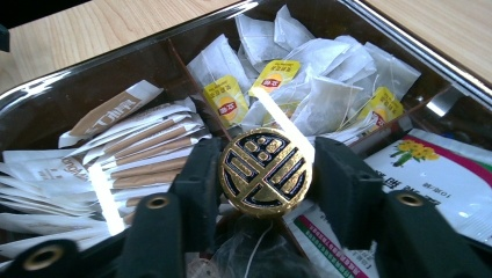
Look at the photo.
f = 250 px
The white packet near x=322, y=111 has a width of 1.0 in.
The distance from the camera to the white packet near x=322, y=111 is 5.6 in.
